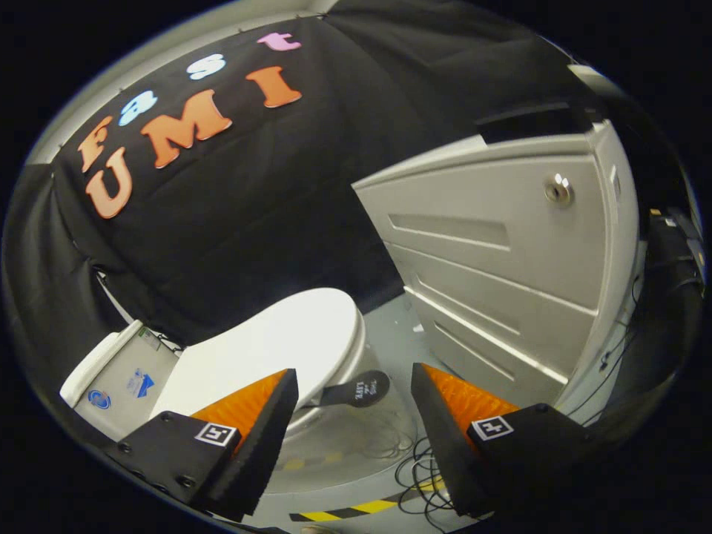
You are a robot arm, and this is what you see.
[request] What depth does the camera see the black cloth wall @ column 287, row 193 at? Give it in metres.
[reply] ~0.957 m
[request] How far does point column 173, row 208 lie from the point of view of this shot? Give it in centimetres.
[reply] ~83.4 cm
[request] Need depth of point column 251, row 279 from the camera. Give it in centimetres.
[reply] ~110.0 cm
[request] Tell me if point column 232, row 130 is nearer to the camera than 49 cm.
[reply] No
